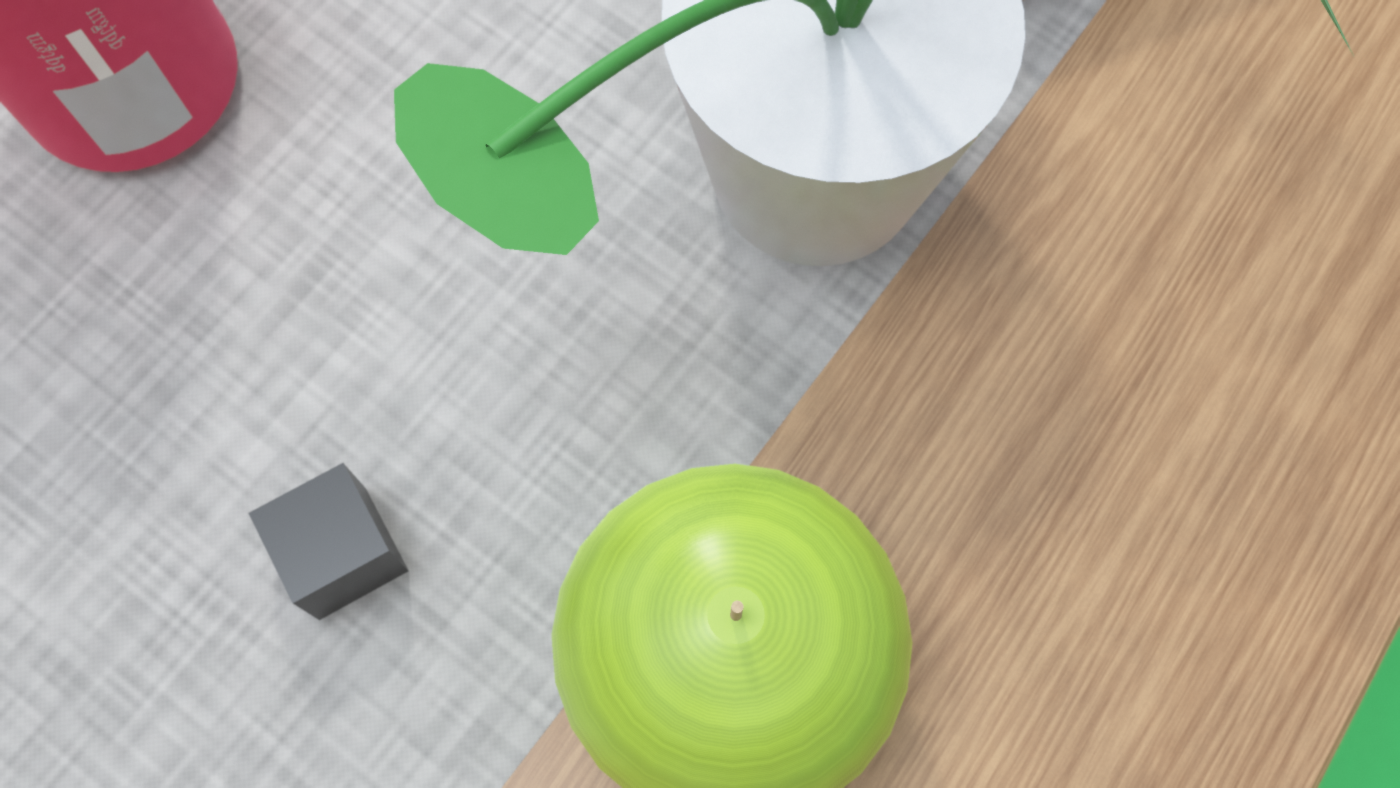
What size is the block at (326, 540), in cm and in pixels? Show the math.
Physical span ≈ 3.4 cm
Endpoints: (298, 487), (357, 599)
Span in pixels = sqrt((357 - 298)^2 + (599 - 487)^2) = 127 px
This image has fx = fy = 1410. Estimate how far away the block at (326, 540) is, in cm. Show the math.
Depth = focal length * physical span / span in pixels = 1410 * 3.4 / 127 = 37.7 cm
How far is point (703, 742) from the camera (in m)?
0.293
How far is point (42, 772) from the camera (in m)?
0.359
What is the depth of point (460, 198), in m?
0.249
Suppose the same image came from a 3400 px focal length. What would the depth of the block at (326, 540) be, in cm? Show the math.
Depth = focal length * physical span / span in pixels = 3400 * 3.4 / 127 = 91.0 cm
